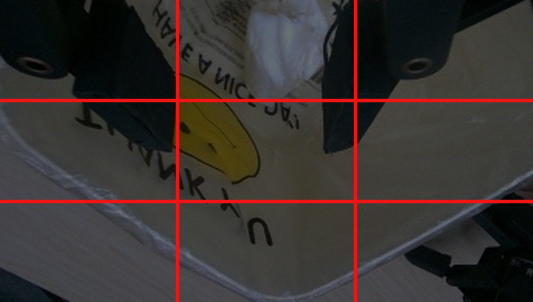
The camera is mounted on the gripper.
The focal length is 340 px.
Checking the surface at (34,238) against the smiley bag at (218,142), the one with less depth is the smiley bag at (218,142).
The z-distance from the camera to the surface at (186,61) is 23.4 cm.
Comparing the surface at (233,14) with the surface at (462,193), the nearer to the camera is the surface at (462,193).
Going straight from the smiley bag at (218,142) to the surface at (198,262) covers 8.3 cm.
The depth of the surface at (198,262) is 14.8 cm.
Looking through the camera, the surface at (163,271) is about 37.7 cm away.
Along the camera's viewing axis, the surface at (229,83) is 24.7 cm out.
